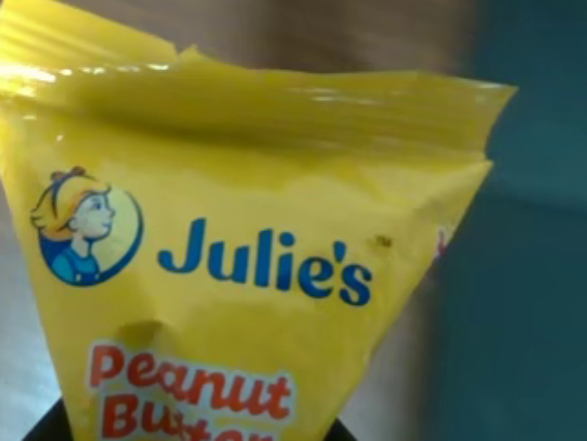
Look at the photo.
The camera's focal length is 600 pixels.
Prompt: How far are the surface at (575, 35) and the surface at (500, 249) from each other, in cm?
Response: 6 centimeters

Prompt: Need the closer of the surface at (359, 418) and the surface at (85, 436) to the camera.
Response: the surface at (85, 436)

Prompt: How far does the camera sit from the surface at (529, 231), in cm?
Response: 18 centimeters

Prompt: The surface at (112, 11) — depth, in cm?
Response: 17 centimeters

